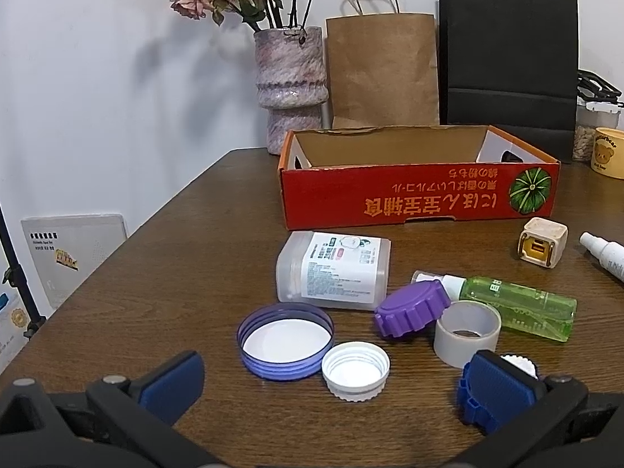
which way does the brown paper bag @ x=383, y=69 move in the image to get to the mug, up or down?
Answer:
Down
Moving the purple cap @ x=412, y=310 horizontally to reach the white spray bottle @ x=618, y=262: right or left?
Answer:
Right
Relative to the blue-rimmed lid, is the black bag @ x=509, y=69 on the left or the right in the image?
Answer:
Right
in this photo, which way does the mug have to slide to end up at the black bag @ x=509, y=69: right or left?
Answer:
Left
To place the beige cube @ x=542, y=242 at the brown paper bag @ x=383, y=69, which direction across the image would it travel, left or right?
Answer:
Left
Considering only the image's vertical axis, to reach the beige cube @ x=542, y=242, which way does the black bag @ x=509, y=69 need to move?
Answer:
Down
